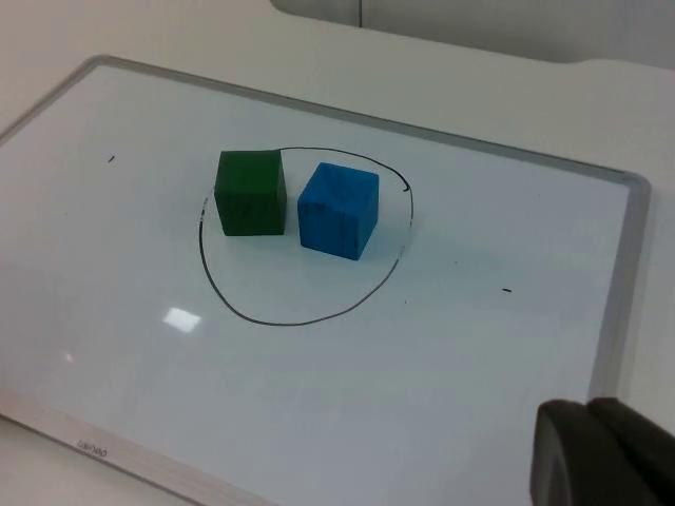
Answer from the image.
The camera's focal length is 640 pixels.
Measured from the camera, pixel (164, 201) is 55.7 centimetres away.
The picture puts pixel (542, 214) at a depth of 53.7 centimetres.
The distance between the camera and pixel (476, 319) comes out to 46.6 centimetres.
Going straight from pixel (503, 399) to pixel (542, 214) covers 18.5 centimetres.
